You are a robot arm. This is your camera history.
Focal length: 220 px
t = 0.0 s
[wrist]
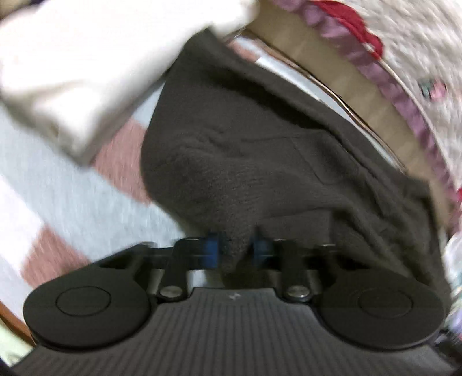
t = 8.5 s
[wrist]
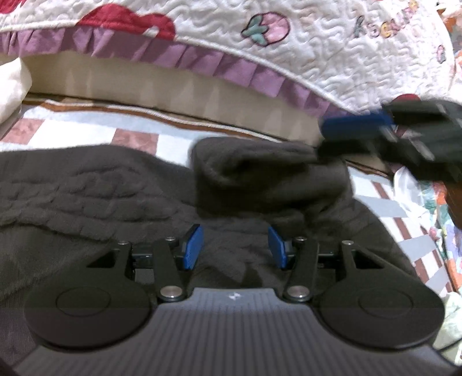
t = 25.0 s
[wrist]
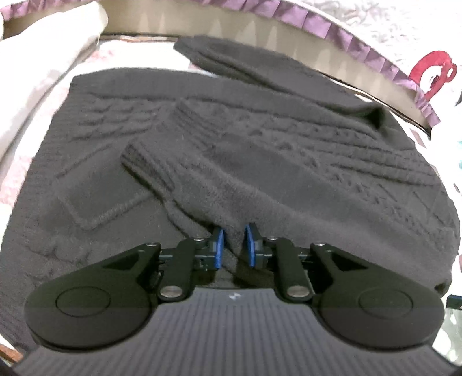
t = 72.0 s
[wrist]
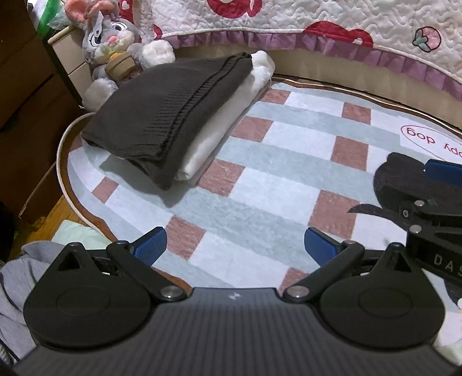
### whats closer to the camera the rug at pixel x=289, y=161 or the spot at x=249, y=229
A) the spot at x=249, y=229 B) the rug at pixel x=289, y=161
A

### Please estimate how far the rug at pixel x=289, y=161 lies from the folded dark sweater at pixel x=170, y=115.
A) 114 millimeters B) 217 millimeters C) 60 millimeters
B

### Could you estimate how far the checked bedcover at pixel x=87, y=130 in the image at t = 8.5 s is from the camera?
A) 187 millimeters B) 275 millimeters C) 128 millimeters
B

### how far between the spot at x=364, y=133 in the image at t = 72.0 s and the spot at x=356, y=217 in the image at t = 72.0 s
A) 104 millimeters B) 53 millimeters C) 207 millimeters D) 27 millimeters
C

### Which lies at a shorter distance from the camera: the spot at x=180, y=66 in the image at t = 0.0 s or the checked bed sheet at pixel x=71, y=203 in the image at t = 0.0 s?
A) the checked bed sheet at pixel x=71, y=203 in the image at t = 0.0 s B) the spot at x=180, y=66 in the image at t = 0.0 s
A

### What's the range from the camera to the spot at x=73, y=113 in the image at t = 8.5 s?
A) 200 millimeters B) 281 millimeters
B

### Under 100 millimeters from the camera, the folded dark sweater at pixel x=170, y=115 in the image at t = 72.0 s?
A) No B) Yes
A

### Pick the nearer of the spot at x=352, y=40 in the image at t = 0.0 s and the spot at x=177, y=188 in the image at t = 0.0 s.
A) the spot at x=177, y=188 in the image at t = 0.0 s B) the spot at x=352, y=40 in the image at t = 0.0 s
A

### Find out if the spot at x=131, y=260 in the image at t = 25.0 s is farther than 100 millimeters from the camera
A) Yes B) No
B

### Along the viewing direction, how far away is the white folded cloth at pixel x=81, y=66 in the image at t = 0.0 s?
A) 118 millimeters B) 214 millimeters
A

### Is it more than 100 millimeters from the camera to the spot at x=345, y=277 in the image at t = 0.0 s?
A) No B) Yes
A

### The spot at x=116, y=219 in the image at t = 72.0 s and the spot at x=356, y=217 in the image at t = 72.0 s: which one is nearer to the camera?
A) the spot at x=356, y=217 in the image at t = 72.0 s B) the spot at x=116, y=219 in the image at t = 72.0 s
A

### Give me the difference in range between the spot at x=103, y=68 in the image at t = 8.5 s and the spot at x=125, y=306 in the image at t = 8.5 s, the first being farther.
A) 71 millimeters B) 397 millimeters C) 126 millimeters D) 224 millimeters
D

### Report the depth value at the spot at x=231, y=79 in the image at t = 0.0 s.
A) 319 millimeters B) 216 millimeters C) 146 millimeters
B

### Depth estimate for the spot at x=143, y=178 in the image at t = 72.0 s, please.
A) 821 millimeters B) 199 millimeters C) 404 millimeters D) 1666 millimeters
C

